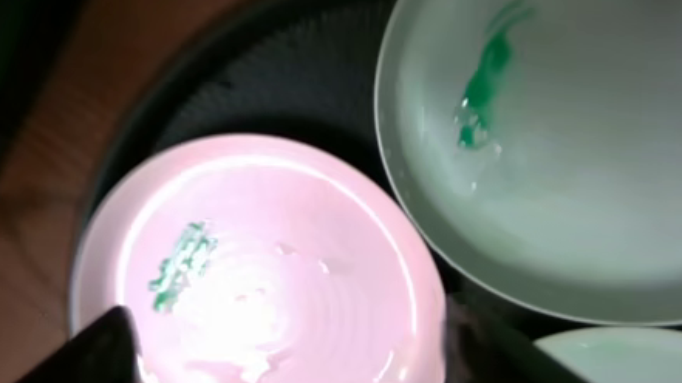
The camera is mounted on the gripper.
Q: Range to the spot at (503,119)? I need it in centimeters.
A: approximately 22.9 cm
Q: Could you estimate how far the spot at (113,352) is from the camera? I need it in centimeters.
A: approximately 8.1 cm
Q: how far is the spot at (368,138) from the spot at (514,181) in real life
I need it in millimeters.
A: approximately 67 mm
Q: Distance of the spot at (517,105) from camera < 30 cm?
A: yes
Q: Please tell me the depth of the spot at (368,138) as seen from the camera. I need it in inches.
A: approximately 9.5 in
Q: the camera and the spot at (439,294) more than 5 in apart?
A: yes
